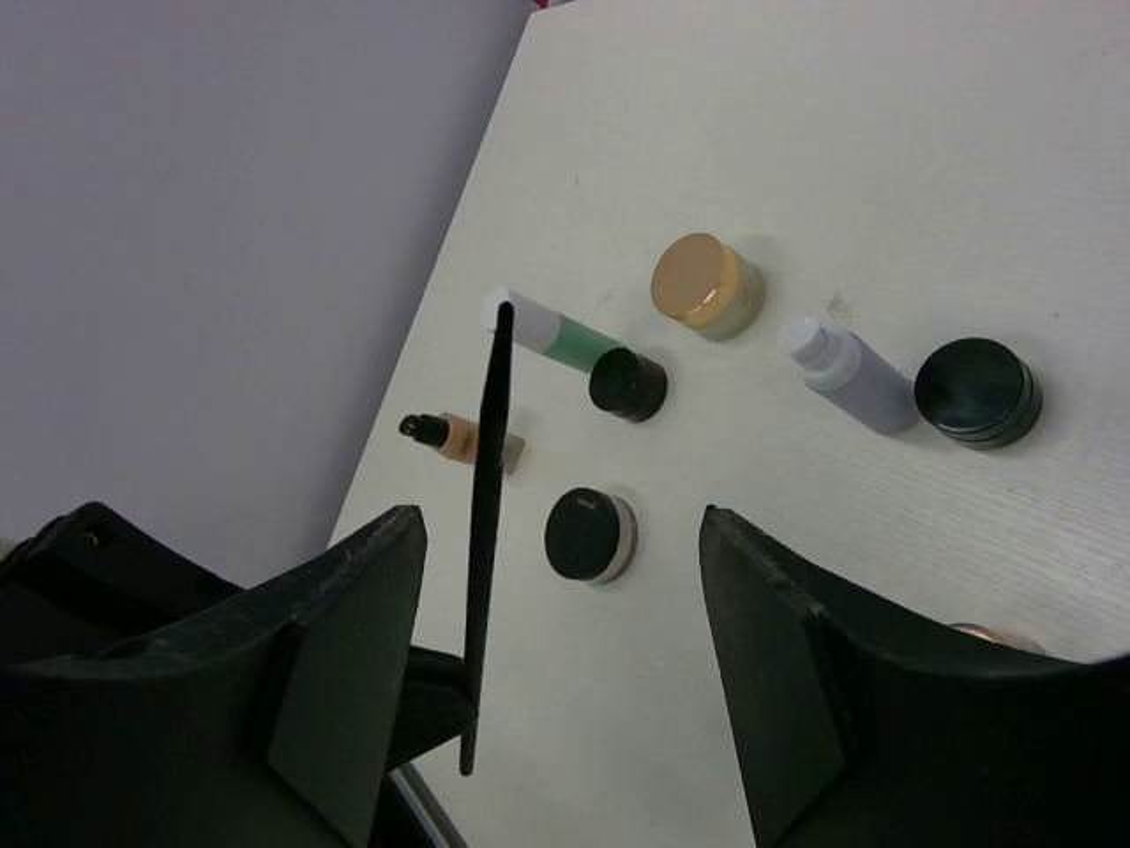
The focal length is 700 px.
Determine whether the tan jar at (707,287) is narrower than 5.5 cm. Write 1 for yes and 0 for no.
0
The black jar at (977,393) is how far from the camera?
30.2 cm
